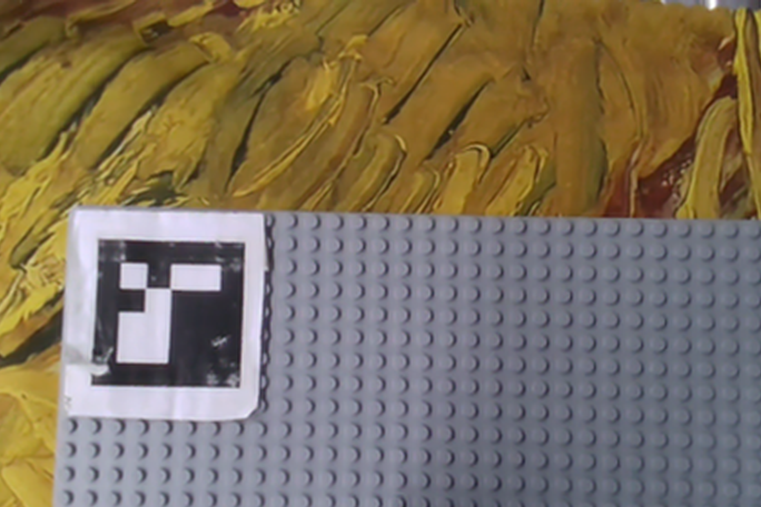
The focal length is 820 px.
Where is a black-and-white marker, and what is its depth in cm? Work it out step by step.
Location: (166, 266)
Edges: (158, 419), (168, 210)
Apparent size = √((168 - 158)² + (419 - 210)²) = 209 px
Real size ≈ 7.1 cm
Depth = focal length × real size / apparent size = 820 × 7.1 / 209 = 27.9 cm
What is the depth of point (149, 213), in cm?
28.3
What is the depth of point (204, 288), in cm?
28.1
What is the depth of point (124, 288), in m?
0.281
